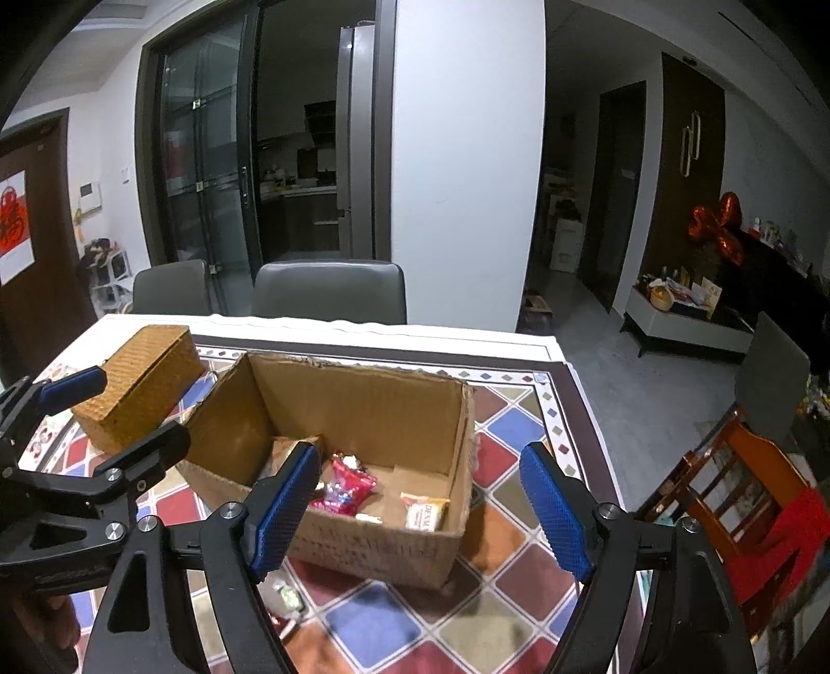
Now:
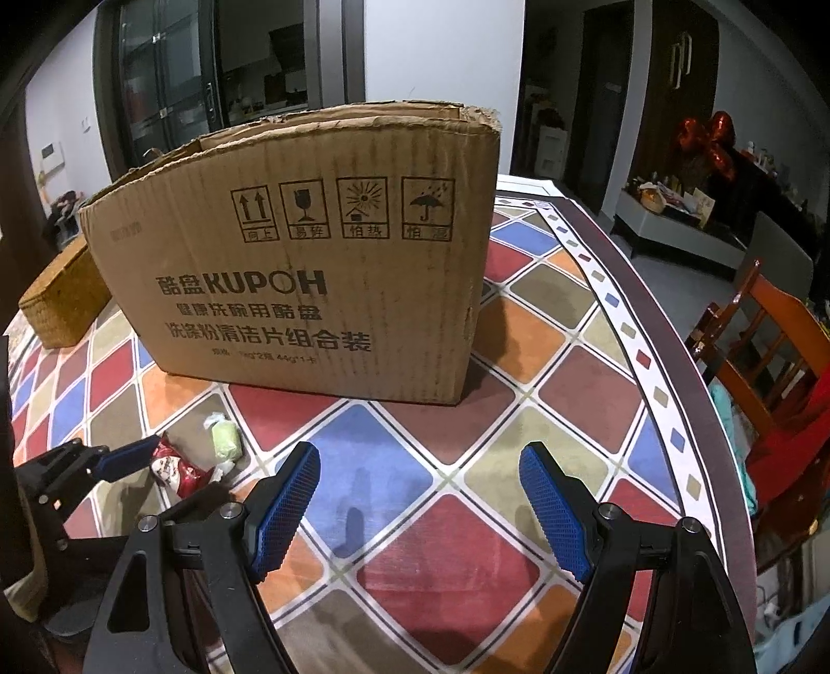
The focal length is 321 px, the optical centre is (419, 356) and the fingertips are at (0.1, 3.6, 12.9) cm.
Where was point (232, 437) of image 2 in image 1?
[296, 597]
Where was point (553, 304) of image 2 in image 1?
[523, 506]
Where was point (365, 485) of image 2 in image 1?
[380, 632]
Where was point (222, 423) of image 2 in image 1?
[287, 587]
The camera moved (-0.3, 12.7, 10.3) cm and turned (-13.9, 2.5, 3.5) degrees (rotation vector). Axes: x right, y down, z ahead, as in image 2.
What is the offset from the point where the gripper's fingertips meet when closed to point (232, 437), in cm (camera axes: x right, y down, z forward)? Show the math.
Same point in image 1: (296, 597)
Lens distortion: too large to triangulate
Depth by eye ≈ 16.3 cm
Right of the camera ≈ -11.1 cm
Down from the camera ≈ 4.8 cm
Offset = (right, down, depth) − fingertips = (-11.1, 4.8, 16.3) − (0.1, 3.6, 12.9) = (-11.2, 1.2, 3.4) cm
Between the fingers? no
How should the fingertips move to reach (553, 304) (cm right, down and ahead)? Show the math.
Same point in image 1: (523, 506)
Lens distortion: too large to triangulate
Depth by eye ≈ 25.9 cm
Right of the camera ≈ 11.6 cm
Down from the camera ≈ -4.6 cm
Offset = (right, down, depth) − fingertips = (11.6, -4.6, 25.9) − (0.1, 3.6, 12.9) = (11.5, -8.2, 13.0) cm
Between the fingers? no
